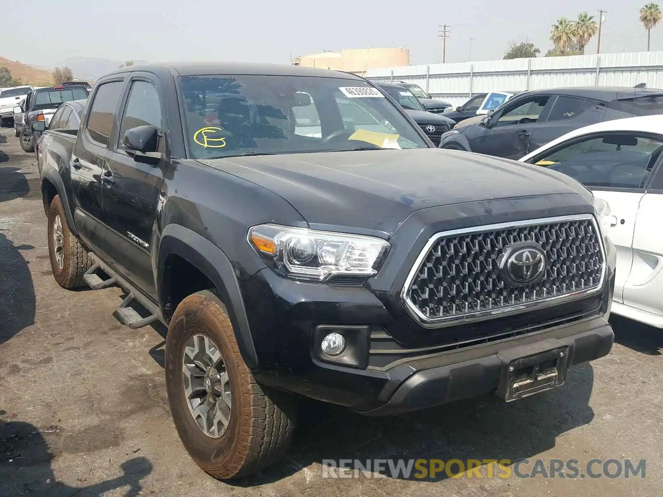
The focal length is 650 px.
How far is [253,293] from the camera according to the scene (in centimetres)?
259

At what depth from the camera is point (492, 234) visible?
2.67 meters

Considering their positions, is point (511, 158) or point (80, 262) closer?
point (80, 262)

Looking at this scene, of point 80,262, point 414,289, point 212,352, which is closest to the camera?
point 414,289

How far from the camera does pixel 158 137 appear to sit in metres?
3.65

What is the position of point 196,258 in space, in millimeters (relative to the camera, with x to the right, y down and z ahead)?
(-616, 46, 2961)

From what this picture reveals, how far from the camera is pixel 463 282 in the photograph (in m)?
2.60

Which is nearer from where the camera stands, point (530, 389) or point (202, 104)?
point (530, 389)

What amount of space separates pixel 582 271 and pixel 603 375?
1611 millimetres

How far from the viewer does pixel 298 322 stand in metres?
2.48

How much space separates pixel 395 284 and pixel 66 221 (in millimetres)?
3889

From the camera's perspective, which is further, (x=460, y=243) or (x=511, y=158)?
(x=511, y=158)

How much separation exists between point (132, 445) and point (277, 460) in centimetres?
92

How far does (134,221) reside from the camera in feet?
12.6

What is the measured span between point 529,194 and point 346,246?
3.03 feet

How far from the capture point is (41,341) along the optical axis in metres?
4.88

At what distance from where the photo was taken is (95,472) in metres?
3.16

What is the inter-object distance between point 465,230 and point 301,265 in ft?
2.19

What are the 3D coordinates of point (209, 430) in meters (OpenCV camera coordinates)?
(-0.58, 0.87, 3.11)

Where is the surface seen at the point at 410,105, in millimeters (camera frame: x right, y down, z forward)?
(1963, -3542, 16078)

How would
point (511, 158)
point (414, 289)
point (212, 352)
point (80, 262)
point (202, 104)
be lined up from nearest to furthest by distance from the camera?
1. point (414, 289)
2. point (212, 352)
3. point (202, 104)
4. point (80, 262)
5. point (511, 158)

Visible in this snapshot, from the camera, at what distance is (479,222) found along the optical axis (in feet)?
8.60

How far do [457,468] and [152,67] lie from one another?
118 inches
